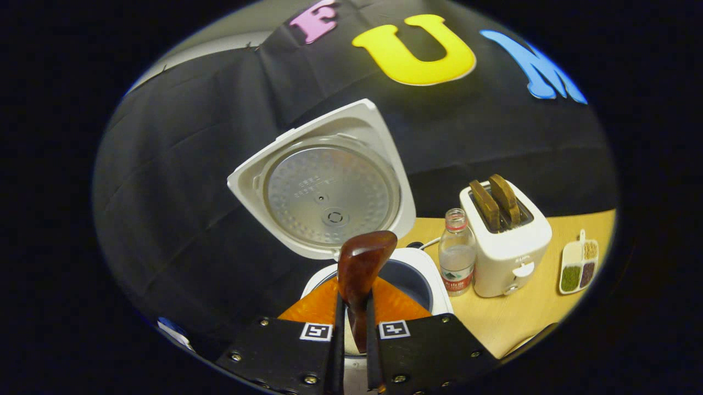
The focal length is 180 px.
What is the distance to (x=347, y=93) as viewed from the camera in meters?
0.459

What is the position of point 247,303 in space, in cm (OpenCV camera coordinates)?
(-62.0, 68.6, 73.5)

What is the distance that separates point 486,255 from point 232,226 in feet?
3.076

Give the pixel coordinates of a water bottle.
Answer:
(455,258)

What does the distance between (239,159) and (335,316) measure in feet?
2.856

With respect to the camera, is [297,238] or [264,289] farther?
[264,289]

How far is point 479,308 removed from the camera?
0.678 feet

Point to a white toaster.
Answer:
[505, 242]

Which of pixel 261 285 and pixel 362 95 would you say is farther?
pixel 261 285

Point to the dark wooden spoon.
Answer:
[362, 260]

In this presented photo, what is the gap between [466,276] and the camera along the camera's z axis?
0.224m

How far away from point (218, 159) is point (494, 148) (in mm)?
1031

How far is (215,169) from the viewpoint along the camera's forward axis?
620mm

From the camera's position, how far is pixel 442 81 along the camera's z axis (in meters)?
0.290

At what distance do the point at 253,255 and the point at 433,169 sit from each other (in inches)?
36.67

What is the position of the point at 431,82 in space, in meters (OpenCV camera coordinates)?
(0.192, -0.327, 0.304)

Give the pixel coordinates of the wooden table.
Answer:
(511, 318)

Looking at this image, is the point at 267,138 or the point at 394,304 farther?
the point at 267,138

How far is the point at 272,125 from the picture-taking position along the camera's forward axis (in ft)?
2.358

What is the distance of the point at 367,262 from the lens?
82 millimetres

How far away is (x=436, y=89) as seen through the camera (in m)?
0.319

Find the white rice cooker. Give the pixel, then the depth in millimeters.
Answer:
[422, 264], 211 millimeters
